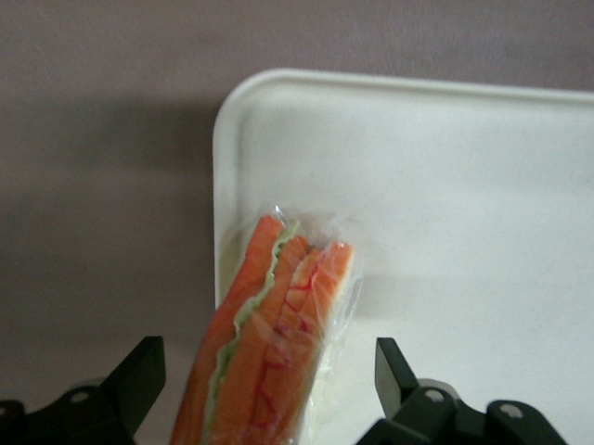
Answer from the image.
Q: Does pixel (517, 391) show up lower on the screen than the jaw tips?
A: yes
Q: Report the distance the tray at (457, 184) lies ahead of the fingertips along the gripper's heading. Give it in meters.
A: ~0.031 m
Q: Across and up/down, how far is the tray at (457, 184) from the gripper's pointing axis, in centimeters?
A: right 9.3 cm, up 7.0 cm
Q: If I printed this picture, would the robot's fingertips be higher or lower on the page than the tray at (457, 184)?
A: lower
